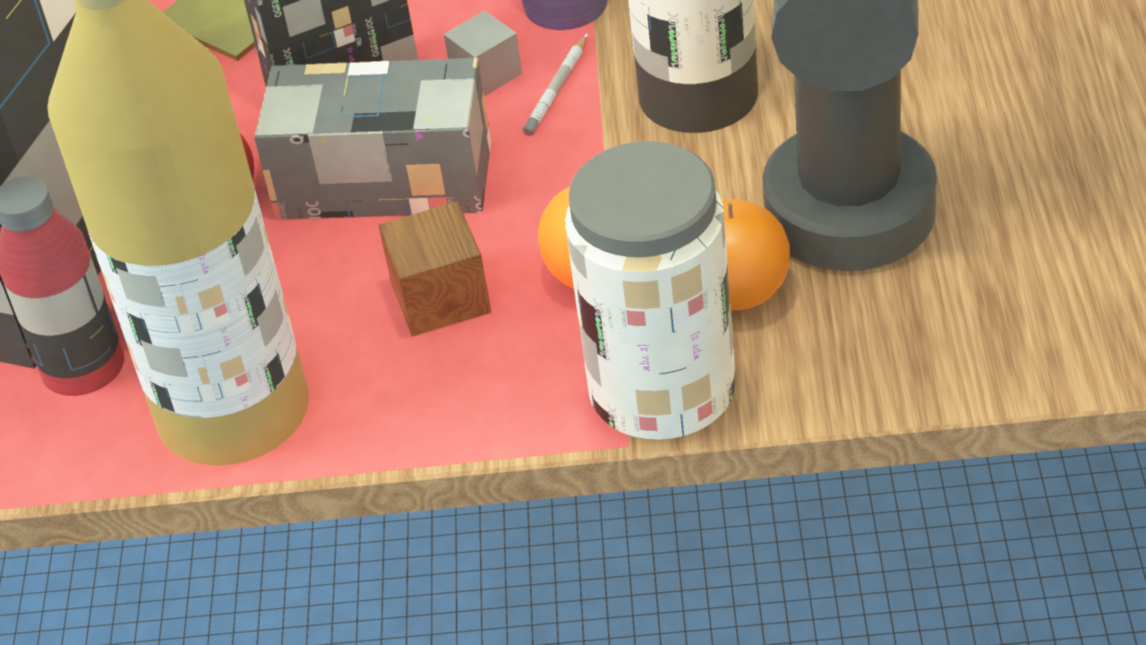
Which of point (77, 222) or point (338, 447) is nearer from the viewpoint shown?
point (338, 447)

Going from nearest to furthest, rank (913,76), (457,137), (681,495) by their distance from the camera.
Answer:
(457,137), (913,76), (681,495)

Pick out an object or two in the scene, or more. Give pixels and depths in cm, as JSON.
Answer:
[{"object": "box", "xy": [374, 138], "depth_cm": 134.7}, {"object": "bottle", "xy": [55, 292], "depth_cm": 125.5}]

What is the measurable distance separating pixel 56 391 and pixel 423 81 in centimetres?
28.4

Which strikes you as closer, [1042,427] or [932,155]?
[1042,427]

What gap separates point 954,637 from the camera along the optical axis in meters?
1.913

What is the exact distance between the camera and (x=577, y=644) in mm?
1946

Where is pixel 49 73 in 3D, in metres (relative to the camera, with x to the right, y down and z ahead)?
(-0.296, -0.140, 1.290)

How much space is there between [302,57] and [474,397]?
0.282m

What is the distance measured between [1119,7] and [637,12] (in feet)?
1.064

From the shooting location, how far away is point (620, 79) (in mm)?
1462

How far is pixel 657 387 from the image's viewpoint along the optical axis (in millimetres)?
1207

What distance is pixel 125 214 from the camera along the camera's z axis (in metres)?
1.129

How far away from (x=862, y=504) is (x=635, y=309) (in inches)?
35.45

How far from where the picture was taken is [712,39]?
53.84 inches

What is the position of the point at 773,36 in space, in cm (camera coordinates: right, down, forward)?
(10.6, -15.2, 120.9)

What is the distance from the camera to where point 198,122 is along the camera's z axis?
1.107 m

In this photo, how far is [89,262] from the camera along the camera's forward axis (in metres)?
1.269
